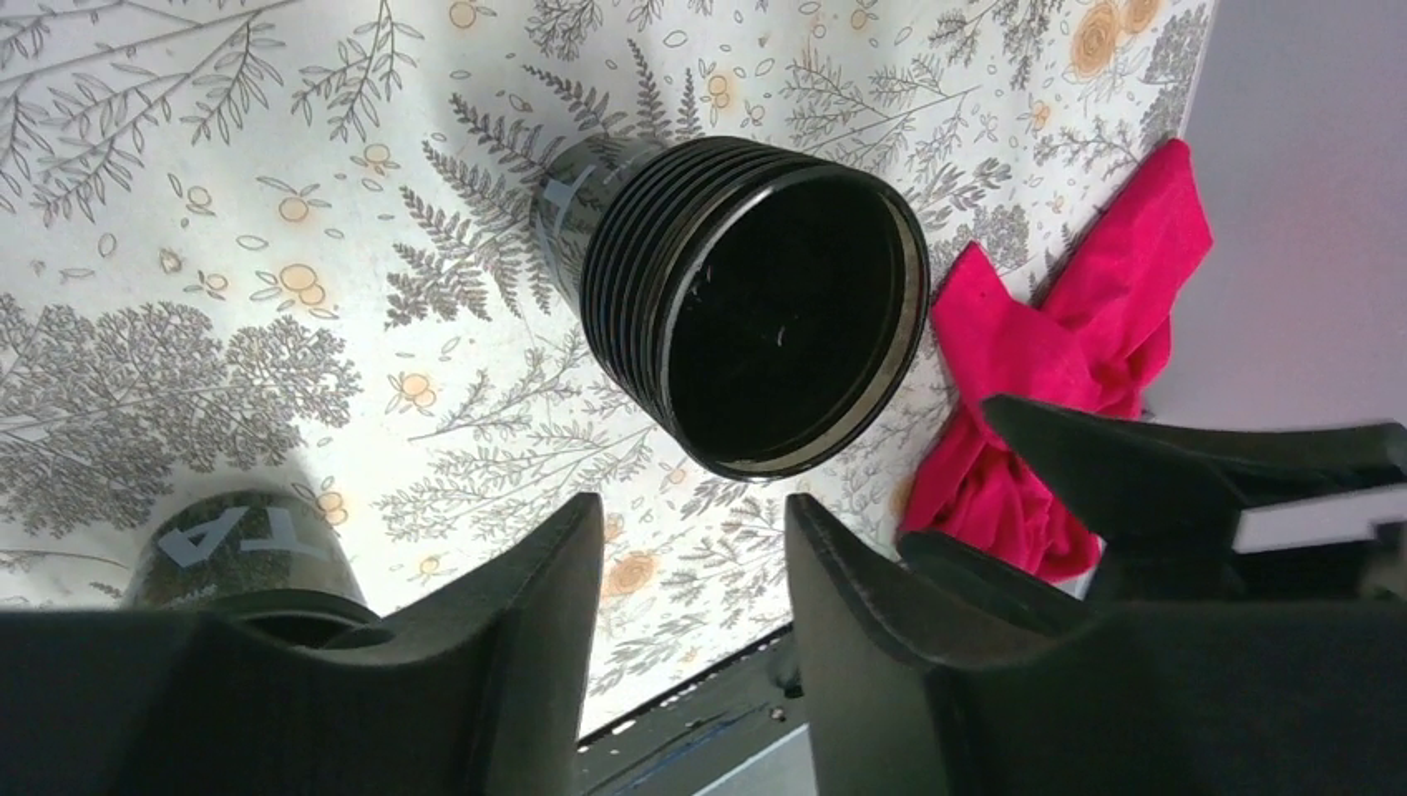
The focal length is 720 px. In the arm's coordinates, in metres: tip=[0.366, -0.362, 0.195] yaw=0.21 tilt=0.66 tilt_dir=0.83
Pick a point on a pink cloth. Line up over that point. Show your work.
Pink cloth: at (1077, 352)
Spot straight below the gripper: (460, 266)
Error right in the image ≈ 0.380 m
Error up in the image ≈ -0.110 m
Image right, in the arm's axes = (cos(yaw), sin(yaw)) = (cos(0.21), sin(0.21)) = (0.978, 0.208)
Image up, in the arm's axes = (-sin(yaw), cos(yaw)) = (-0.208, 0.978)
Move = error right * image right + error up * image up = 0.380 * (0.978, 0.208) + (-0.110) * (-0.208, 0.978) = (0.395, -0.029) m
New position = tip + move = (0.366, -0.362) + (0.395, -0.029) = (0.761, -0.391) m
Length of the move = sqrt(0.395^2 + (-0.029)^2) = 0.396 m
Already lined up (within 0.02 m)? 0.396 >= 0.02, so no
